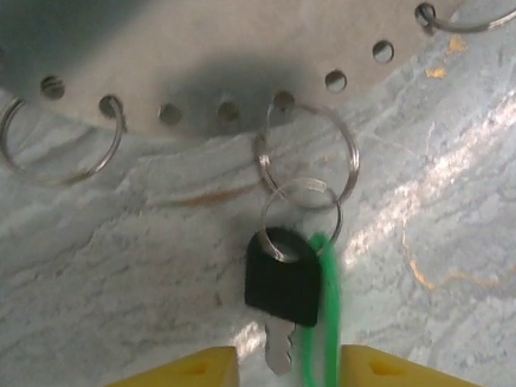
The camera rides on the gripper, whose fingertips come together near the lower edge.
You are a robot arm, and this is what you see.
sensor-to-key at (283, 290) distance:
0.107 m
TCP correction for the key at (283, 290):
0.001 m left, then 0.006 m up
